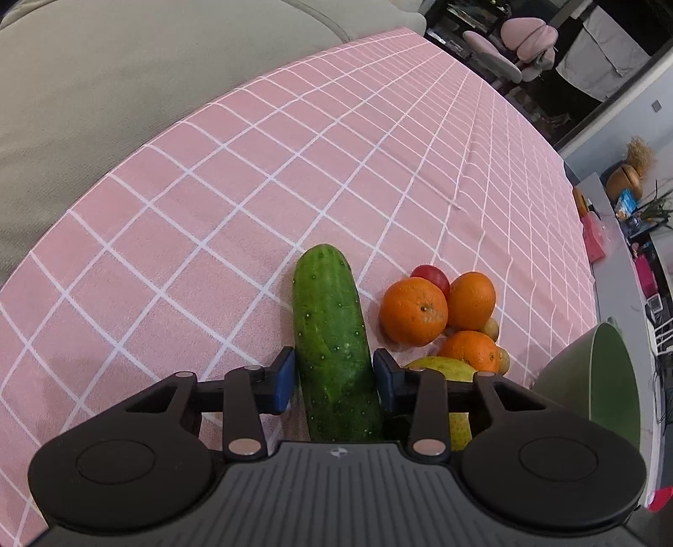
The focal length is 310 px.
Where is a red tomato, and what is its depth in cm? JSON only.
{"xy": [426, 268], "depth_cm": 21.6}
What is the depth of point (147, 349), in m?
0.138
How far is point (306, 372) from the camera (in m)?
0.146
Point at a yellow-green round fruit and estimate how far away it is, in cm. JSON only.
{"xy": [457, 371], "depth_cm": 14.3}
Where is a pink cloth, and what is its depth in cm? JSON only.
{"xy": [374, 147], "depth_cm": 28.8}
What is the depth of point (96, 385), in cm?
11.8
